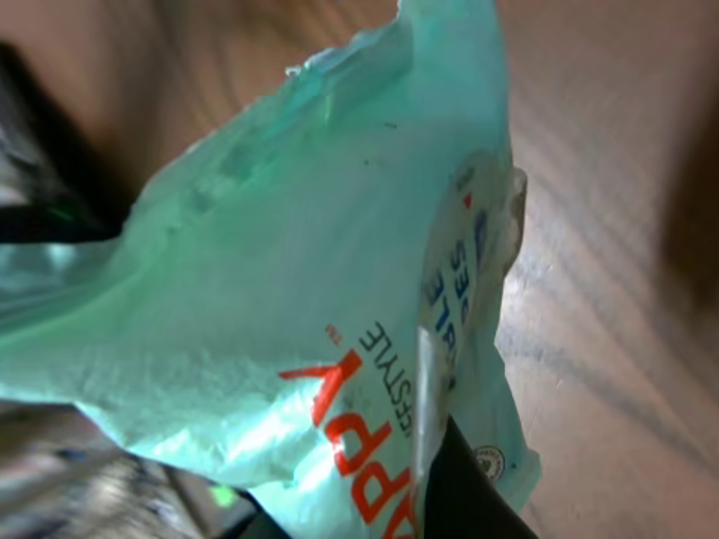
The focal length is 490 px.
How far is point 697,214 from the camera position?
145 millimetres

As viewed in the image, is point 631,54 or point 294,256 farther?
point 631,54

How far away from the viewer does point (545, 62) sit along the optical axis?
16.4 cm

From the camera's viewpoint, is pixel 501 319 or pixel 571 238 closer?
pixel 571 238

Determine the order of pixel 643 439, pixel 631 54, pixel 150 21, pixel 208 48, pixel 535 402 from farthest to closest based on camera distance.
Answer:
pixel 150 21
pixel 208 48
pixel 535 402
pixel 643 439
pixel 631 54

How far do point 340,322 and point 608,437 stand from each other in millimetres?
153

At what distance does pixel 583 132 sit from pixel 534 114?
0.02m

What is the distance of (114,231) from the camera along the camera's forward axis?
37.6 cm

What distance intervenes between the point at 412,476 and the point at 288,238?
3.8 cm

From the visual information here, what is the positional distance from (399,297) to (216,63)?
0.25 m

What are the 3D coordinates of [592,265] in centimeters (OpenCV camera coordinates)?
(8.1, -0.1, 16.7)

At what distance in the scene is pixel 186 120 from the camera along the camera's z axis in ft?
0.99

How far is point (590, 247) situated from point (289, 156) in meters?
0.13

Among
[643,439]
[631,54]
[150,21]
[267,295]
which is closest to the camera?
[267,295]

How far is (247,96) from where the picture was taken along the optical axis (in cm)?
26.2

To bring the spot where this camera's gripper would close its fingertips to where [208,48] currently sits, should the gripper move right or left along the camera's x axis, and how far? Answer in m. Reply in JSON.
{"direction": "left", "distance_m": 0.087}

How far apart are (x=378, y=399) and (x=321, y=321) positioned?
13 mm

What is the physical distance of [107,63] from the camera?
347 millimetres

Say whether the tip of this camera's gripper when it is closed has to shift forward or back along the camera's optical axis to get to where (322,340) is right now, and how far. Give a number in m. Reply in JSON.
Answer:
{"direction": "back", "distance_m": 0.030}

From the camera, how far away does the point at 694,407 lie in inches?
6.13

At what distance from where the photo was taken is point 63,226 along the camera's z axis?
35.6 centimetres

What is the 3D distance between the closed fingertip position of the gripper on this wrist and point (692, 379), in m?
0.12

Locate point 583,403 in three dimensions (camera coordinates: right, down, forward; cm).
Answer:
(8.3, 5.0, 17.9)

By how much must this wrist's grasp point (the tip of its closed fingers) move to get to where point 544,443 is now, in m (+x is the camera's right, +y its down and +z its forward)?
(0.072, 0.035, 0.097)

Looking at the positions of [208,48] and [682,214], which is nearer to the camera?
[682,214]

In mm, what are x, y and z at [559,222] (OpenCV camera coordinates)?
(71, -17, 172)

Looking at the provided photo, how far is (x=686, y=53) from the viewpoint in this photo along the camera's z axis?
139mm
